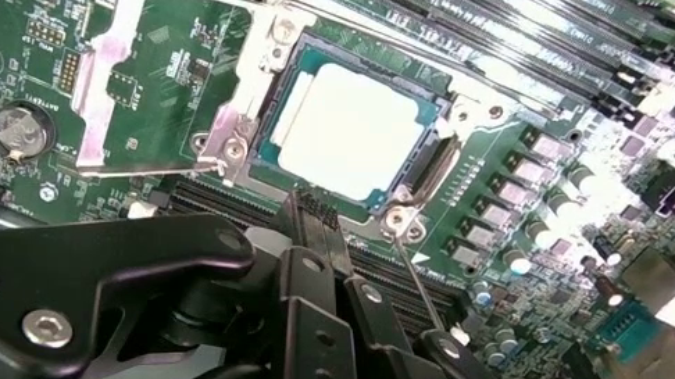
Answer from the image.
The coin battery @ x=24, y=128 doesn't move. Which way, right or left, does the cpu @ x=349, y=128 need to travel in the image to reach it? Left
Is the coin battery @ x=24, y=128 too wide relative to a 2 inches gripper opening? No
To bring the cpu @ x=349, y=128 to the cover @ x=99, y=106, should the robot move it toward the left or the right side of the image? Left
